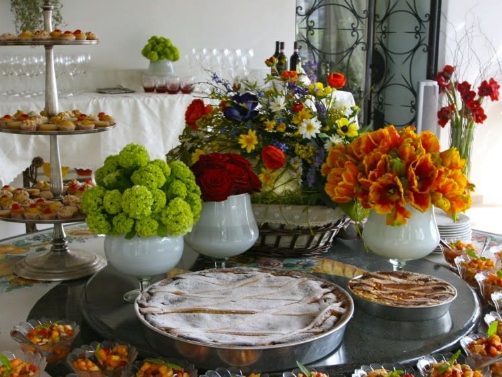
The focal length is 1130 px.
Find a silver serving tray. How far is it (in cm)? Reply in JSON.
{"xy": [252, 353], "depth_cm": 177.3}
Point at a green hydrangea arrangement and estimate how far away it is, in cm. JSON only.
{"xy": [141, 196], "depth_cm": 194.2}
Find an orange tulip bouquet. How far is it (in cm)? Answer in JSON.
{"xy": [396, 176], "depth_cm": 200.9}
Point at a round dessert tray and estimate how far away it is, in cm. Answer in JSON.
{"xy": [356, 335], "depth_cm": 192.5}
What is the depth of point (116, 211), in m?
1.97
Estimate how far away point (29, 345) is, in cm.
185.8
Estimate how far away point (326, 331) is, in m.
1.83
